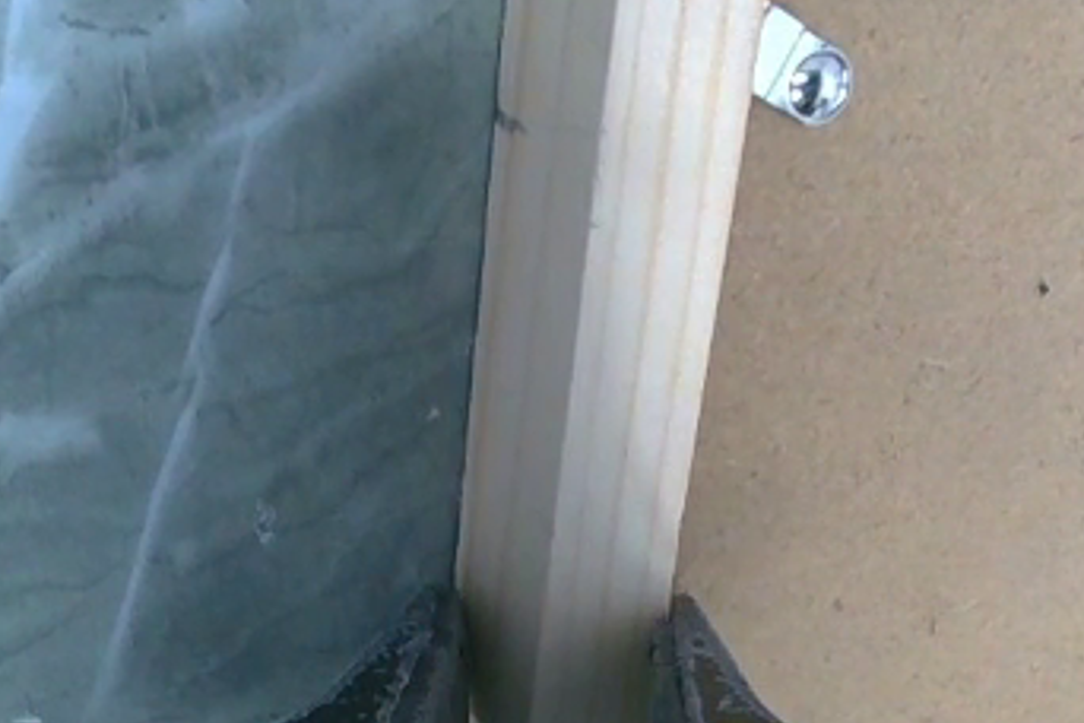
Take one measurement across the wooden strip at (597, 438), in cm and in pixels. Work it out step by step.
True size ≈ 2.3 cm
Endpoints: (469, 419), (691, 453)
Apparent size = √((691 - 469)² + (453 - 419)²) = 225 px
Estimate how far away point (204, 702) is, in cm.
14.2
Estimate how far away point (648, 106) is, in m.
0.116
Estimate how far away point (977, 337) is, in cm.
17.1
